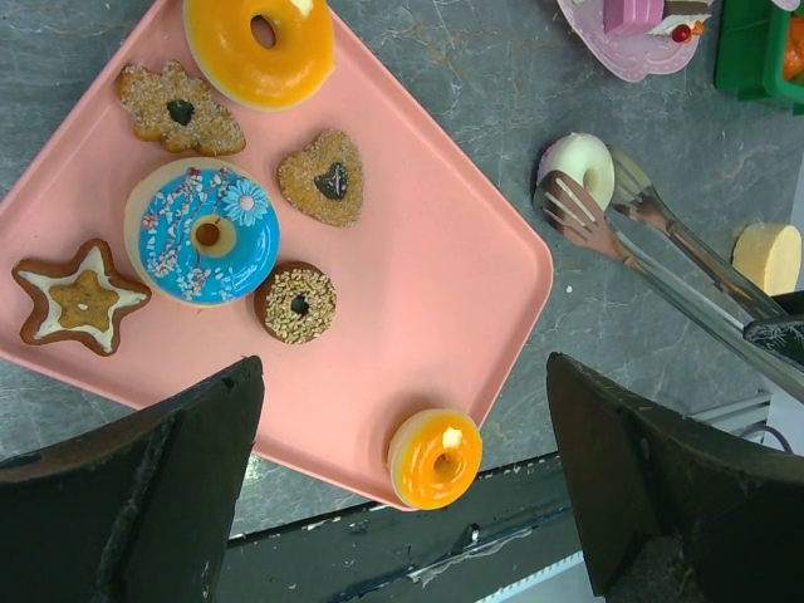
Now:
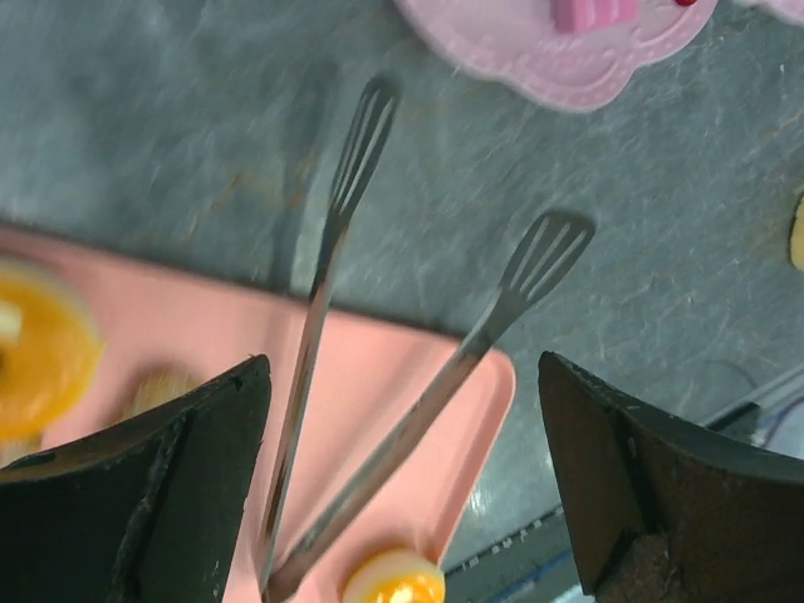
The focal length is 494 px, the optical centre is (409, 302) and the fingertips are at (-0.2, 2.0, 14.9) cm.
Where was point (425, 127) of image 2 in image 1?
[523, 54]
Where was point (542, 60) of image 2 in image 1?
[597, 41]
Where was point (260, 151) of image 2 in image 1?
[432, 16]
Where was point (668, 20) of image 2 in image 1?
[667, 54]
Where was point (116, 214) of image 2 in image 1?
[343, 9]
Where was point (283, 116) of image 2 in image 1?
[447, 2]
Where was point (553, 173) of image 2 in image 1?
[589, 131]
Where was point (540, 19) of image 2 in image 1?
[597, 20]
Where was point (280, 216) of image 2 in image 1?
[433, 66]
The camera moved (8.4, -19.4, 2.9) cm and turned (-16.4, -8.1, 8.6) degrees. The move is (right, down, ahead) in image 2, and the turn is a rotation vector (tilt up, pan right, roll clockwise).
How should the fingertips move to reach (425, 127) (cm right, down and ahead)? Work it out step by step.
Match in image 1: (523, 54)
Lens distortion: small
Without the rotation = (523, 54) rotated by (16.4, 8.1, -8.6) degrees = (574, -204)
Disparity in y = -204 - 127 = -331 px
Pixels from centre = -204 - 302 = -506 px
Depth = (focal length × move down - pixels from centre × move ahead) / disparity = (494 × (-19.4) - (-506) × 2.9) / (-331) = (-9583.6 - (-1467.4)) / (-331) = -8116.2 / (-331) = 24.5 cm
Right of the camera = (x - centre x) × depth / focal length = (425 - 409) × 24.5 / 494 = 0.8 cm
Down from the camera = (y - centre y) × depth / focal length = (127 - 302) × 24.5 / 494 = -8.7 cm
Offset = (right, down, depth) - fingertips = (0.8, -8.7, 24.5) - (-0.2, 2.0, 14.9) = (1.0, -10.7, 9.6) cm
Is that point where the fingertips would close? no
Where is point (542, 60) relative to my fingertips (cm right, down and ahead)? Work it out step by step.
Match in image 1: (597, 41)
Lens distortion: small
Without the rotation = (597, 41) rotated by (16.4, 8.1, -8.6) degrees = (675, -254)
Disparity in y = -254 - 60 = -314 px
Pixels from centre = -254 - 302 = -556 px
Depth = (focal length × move down - pixels from centre × move ahead) / disparity = (494 × (-19.4) - (-556) × 2.9) / (-314) = (-9583.6 - (-1612.4)) / (-314) = -7971.2 / (-314) = 25.4 cm
Right of the camera ≈ 6.9 cm
Down from the camera ≈ -12.6 cm
Offset = (right, down, depth) - fingertips = (6.9, -12.6, 25.4) - (-0.2, 2.0, 14.9) = (7.1, -14.6, 10.5) cm
Is that point where the fingertips would close? no
